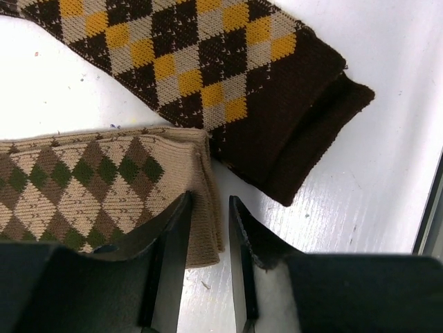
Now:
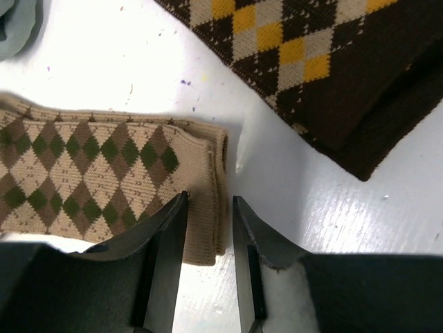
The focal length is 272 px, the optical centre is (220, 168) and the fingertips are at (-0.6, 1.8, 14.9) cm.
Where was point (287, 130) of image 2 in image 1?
[218, 164]
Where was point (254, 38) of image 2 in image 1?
[176, 84]
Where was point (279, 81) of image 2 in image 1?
[204, 123]
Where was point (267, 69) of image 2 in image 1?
[192, 113]
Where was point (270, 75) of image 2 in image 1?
[196, 117]
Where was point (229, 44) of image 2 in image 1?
[153, 91]
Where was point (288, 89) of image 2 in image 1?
[214, 130]
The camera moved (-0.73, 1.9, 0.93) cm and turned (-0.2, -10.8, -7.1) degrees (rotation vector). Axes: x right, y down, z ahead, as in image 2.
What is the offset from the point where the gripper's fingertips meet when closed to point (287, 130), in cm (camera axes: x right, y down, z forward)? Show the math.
Same point in image 1: (218, 164)
Lens distortion: small
With the camera's turn undone = (218, 164) rotated by (0.2, 10.8, 7.1) degrees = (270, 166)
Disparity in y = 166 - 130 = 36 px
Pixels from centre = 166 - 168 = -2 px
Depth = (focal length · move down - pixels from centre · move ahead) / disparity = (272 · 1.9 - (-2) · 0.93) / 36 = (516.8 - (-1.86)) / 36 = 518.66 / 36 = 14.4 cm
Right of the camera = (x - centre x) · depth / focal length = (287 - 220) · 14.4 / 272 = 3.5 cm
Down from the camera = (y - centre y) · depth / focal length = (130 - 168) · 14.4 / 272 = -2.0 cm
Offset = (right, down, depth) - fingertips = (3.5, -2.0, 14.4) - (-0.6, 1.8, 14.9) = (4.1, -3.8, -0.5) cm
If I closed now, would that point be between the fingertips? no
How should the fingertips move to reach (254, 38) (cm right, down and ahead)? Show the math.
Same point in image 1: (176, 84)
Lens distortion: small
With the camera's turn undone = (176, 84) rotated by (0.2, 10.8, 7.1) degrees = (238, 82)
Disparity in y = 82 - 38 = 44 px
Pixels from centre = 82 - 168 = -86 px
Depth = (focal length · move down - pixels from centre · move ahead) / disparity = (272 · 1.9 - (-86) · 0.93) / 44 = (516.8 - (-79.98)) / 44 = 596.78 / 44 = 13.6 cm
Right of the camera = (x - centre x) · depth / focal length = (254 - 220) · 13.6 / 272 = 1.7 cm
Down from the camera = (y - centre y) · depth / focal length = (38 - 168) · 13.6 / 272 = -6.5 cm
Offset = (right, down, depth) - fingertips = (1.7, -6.5, 13.6) - (-0.6, 1.8, 14.9) = (2.3, -8.3, -1.3) cm
If I closed now, would that point be between the fingertips? no
